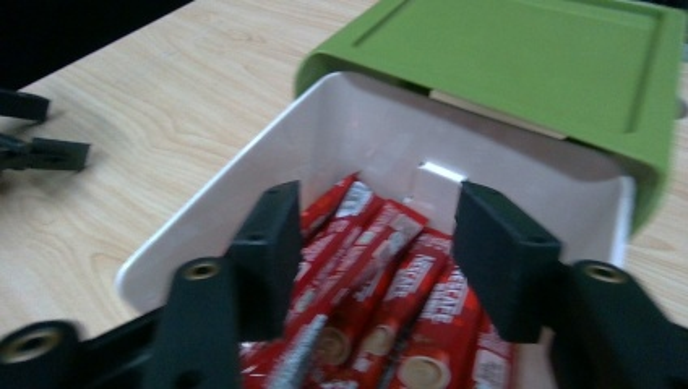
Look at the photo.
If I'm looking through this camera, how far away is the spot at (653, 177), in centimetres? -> 11.1
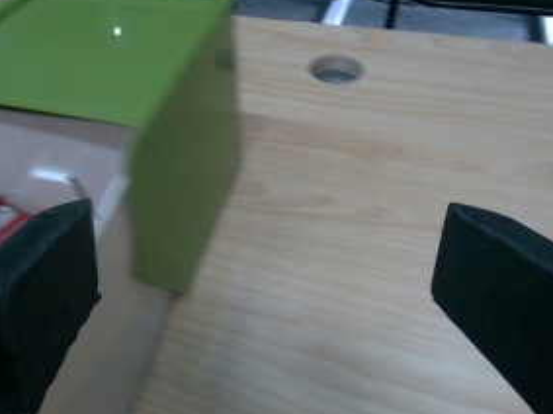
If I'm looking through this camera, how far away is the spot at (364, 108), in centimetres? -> 37.1
